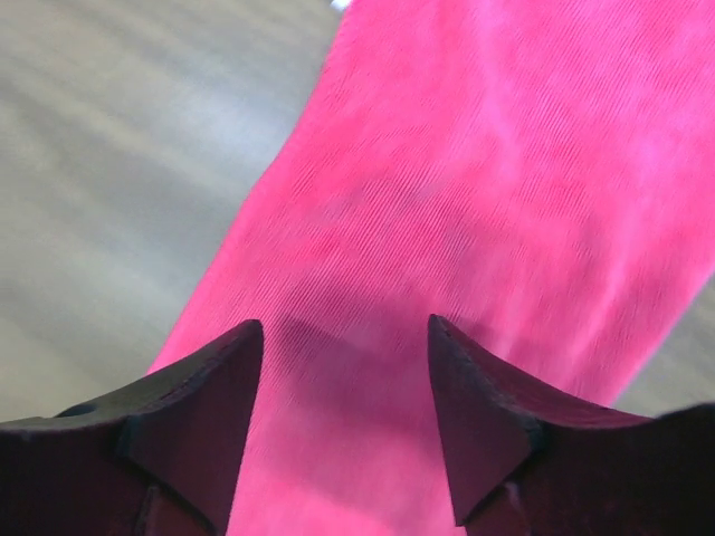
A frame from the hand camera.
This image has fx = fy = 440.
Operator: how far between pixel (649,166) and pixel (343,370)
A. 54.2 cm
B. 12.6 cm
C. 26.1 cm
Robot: B
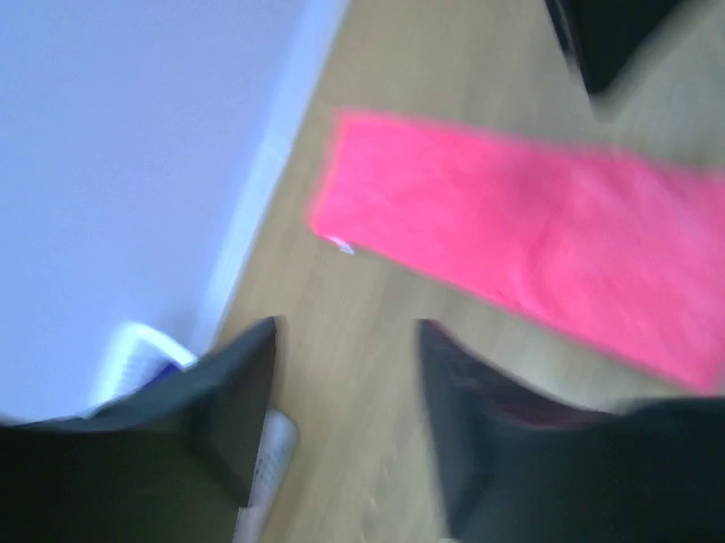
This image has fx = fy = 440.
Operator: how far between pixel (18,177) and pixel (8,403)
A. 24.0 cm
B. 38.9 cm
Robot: A
